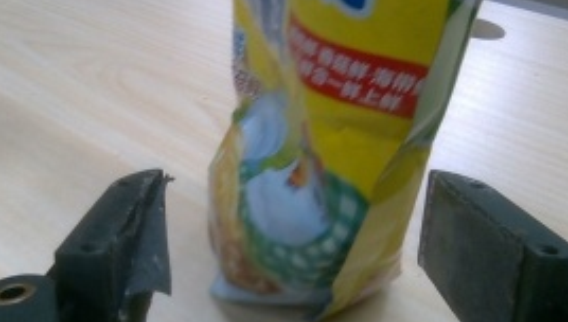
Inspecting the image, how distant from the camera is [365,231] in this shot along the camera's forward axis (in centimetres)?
11.1

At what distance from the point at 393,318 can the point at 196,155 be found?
0.425 feet

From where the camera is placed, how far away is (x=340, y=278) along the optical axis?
130mm

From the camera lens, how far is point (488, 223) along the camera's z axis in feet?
0.27

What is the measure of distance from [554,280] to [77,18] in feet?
1.28

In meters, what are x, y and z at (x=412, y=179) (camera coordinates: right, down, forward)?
(0.027, 0.004, 0.101)

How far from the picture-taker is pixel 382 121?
91 mm

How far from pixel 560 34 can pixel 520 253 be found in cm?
40.9

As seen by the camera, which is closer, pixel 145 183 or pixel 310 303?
pixel 145 183

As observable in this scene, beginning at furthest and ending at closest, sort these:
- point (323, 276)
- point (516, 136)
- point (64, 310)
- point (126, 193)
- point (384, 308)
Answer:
point (516, 136)
point (384, 308)
point (323, 276)
point (126, 193)
point (64, 310)

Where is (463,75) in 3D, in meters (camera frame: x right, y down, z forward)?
(0.128, -0.062, 0.342)

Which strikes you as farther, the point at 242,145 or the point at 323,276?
the point at 242,145

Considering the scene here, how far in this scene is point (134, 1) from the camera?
1.322 feet

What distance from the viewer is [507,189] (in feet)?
0.82

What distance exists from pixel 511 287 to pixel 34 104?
0.920ft

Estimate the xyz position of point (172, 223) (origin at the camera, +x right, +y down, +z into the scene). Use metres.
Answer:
(-0.052, 0.029, 0.210)

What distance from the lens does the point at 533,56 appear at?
1.226 feet

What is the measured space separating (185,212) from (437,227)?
5.55 inches

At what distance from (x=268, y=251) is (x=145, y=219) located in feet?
0.19

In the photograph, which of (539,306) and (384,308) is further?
(384,308)

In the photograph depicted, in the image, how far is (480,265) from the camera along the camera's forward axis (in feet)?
0.28

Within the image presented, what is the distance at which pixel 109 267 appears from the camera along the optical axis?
0.07m

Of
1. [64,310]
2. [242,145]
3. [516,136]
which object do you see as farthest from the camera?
[516,136]
